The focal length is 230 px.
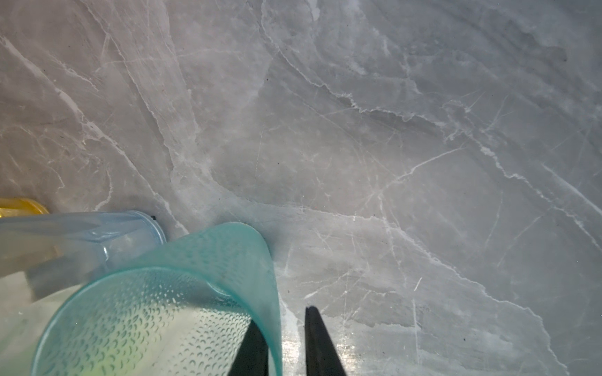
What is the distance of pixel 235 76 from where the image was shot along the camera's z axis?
0.180 meters

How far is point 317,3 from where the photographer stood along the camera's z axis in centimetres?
17.9

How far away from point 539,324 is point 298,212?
0.209 m

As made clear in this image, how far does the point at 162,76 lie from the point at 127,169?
74 millimetres

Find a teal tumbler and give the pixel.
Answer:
(167, 302)

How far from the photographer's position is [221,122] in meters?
0.181

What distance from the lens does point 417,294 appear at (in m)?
0.193

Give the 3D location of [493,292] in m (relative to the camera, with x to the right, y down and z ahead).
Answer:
(0.152, 0.077, 0.194)

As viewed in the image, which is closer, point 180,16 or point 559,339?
point 180,16

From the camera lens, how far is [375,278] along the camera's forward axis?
0.627 ft

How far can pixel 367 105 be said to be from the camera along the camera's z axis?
18.4 cm

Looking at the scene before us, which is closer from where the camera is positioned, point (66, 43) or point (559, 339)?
point (66, 43)

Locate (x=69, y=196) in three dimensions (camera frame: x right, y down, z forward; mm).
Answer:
(-187, 6, 181)

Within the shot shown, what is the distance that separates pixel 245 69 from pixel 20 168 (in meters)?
0.197

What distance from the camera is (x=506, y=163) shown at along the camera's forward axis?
189mm

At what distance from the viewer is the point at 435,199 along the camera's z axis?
18.9 cm

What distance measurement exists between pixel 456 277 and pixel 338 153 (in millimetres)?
131
